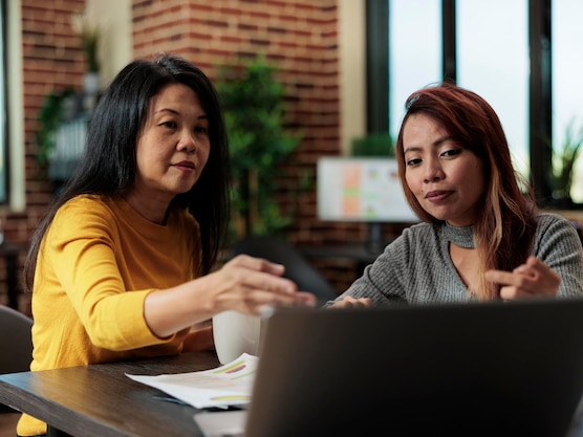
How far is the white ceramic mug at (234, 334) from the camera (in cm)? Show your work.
Opposite edges: (226, 311), (226, 364)
True size ~ 8.5 cm
Size in pixels = 364 - 311 = 53 px
Focal length ~ 1550 px
Depth = focal length * true size / size in pixels = 1550 * 8.5 / 53 = 248.6 cm
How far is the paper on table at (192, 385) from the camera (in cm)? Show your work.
Opposite edges: (131, 379), (257, 357)
True size ~ 18.9 cm
Size in pixels = sqrt((257 - 131)**2 + (379 - 357)**2) = 128 px
Depth = focal length * true size / size in pixels = 1550 * 18.9 / 128 = 228.9 cm
